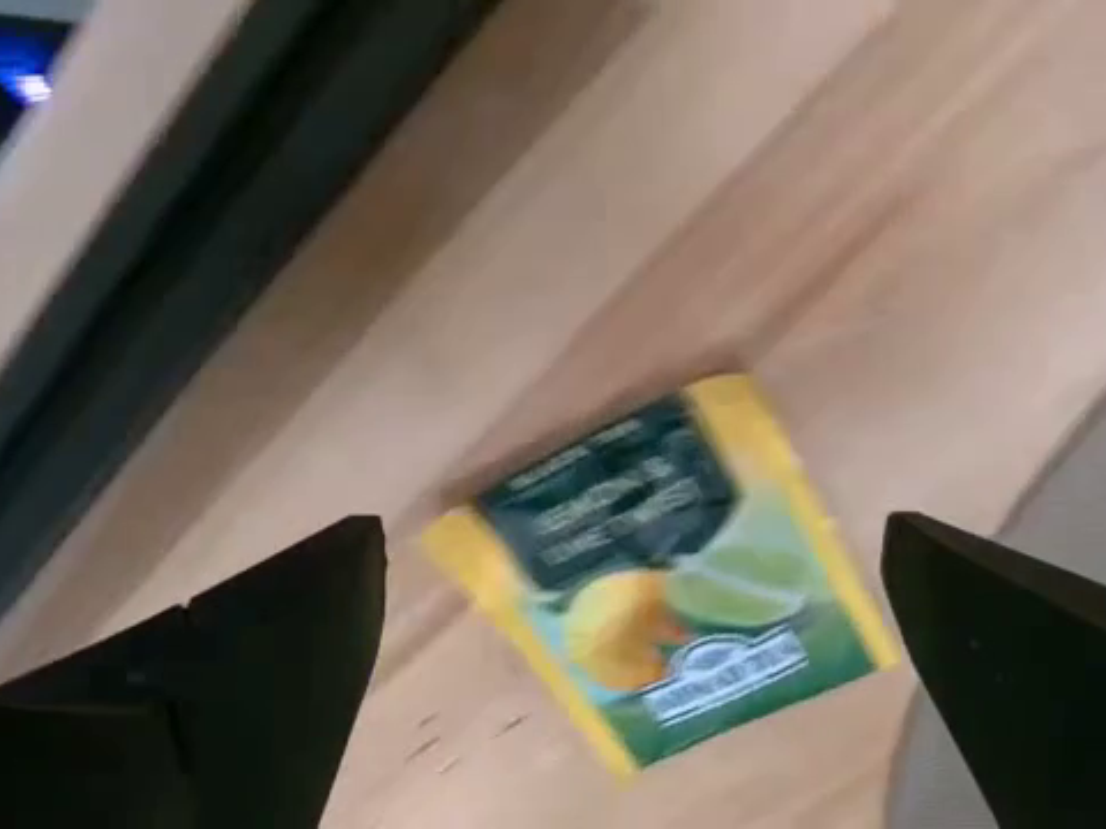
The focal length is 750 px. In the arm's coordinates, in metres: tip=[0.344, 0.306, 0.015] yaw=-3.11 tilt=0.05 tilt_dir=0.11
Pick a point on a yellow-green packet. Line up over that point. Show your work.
Yellow-green packet: at (648, 560)
Going straight down, the gripper lands at: (639, 481)
Gap right in the picture ≈ 0.001 m
Gap up in the picture ≈ -0.017 m
Picture right, in the arm's axes = (cos(yaw), sin(yaw)) = (cos(-3.11), sin(-3.11)) = (-1.000, -0.032)
Picture up, in the arm's axes = (-sin(yaw), cos(yaw)) = (0.032, -1.000)
Move = gap right × picture right + gap up × picture up = 0.001 × (-1.000, -0.032) + (-0.017) × (0.032, -1.000) = (-0.002, 0.017) m
New position = tip + move = (0.344, 0.306) + (-0.002, 0.017) = (0.342, 0.323) m
Length of the move = √((-0.002)² + 0.017²) = 0.017 m
Lined up before moving (within 0.02 m)? 0.017 < 0.02, so yes
